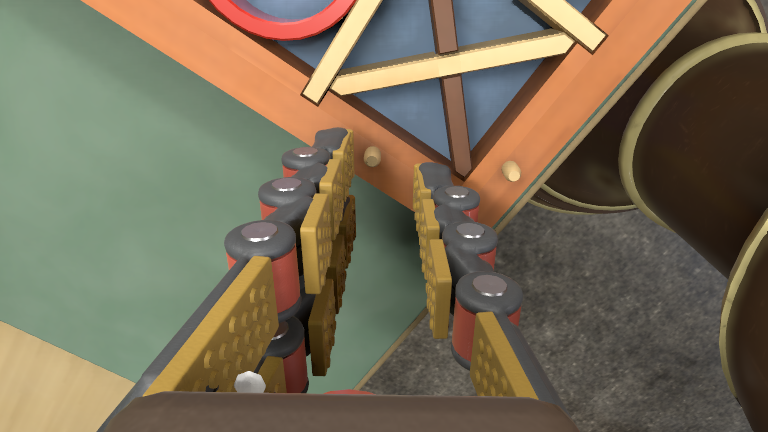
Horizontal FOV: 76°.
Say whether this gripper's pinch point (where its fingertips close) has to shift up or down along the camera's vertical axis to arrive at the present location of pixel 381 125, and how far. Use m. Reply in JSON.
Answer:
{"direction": "up", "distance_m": 0.035}

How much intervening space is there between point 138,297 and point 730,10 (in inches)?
34.61

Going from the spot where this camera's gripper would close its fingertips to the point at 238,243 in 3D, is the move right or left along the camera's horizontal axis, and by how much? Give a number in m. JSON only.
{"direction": "left", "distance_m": 0.029}

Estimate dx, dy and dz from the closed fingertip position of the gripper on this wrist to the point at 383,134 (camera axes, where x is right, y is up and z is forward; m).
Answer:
(0.000, 0.031, 0.035)

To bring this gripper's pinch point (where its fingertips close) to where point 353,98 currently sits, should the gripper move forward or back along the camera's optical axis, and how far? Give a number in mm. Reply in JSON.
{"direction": "forward", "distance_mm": 43}

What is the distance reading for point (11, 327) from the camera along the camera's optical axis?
1.017ft

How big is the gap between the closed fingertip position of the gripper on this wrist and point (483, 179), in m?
0.063

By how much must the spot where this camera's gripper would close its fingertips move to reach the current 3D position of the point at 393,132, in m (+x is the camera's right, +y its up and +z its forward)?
(0.004, 0.032, 0.038)

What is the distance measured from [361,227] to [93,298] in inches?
6.47

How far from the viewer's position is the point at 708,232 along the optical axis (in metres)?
0.440

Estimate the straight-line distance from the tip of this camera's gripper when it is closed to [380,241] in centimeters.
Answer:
9.6

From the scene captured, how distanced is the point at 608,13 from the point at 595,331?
1.295 m

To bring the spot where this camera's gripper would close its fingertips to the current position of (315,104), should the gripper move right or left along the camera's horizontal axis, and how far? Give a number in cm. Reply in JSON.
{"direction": "left", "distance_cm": 2.8}

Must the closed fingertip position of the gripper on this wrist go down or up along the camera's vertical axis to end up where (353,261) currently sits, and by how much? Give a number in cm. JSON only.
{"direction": "down", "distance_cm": 2.8}

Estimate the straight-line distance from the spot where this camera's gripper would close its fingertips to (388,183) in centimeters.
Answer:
4.6

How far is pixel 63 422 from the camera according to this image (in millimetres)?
346

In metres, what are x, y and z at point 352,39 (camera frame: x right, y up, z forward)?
(-0.012, 0.068, 0.189)

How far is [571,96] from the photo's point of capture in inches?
7.71

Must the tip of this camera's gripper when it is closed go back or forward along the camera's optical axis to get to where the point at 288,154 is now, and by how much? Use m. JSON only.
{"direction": "back", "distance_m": 0.020}

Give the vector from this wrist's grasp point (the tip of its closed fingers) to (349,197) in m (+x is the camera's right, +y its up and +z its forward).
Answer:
(-0.013, 0.004, 0.017)
